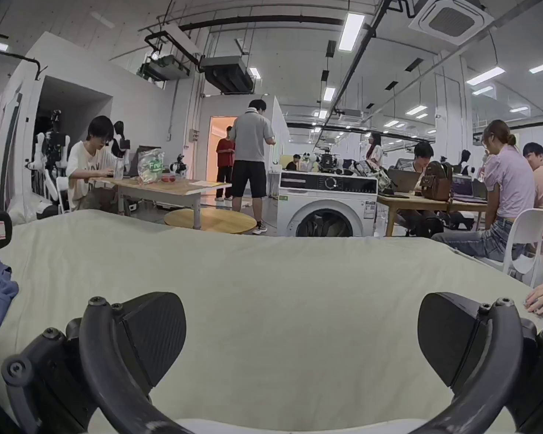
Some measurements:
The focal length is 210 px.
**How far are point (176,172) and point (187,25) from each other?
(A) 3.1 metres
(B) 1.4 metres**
(A)

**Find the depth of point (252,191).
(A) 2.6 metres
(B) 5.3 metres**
(A)

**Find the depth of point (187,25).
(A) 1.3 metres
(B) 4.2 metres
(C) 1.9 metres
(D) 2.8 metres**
(D)

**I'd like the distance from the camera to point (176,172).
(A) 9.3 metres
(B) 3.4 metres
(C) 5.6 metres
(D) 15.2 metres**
(B)

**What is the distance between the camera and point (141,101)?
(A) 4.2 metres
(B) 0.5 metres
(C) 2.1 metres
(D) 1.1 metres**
(A)

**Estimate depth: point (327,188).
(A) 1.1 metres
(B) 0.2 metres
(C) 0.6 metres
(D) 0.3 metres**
(A)

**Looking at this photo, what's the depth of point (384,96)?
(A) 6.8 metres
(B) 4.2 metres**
(A)

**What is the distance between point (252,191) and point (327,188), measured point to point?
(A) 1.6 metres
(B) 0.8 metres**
(A)

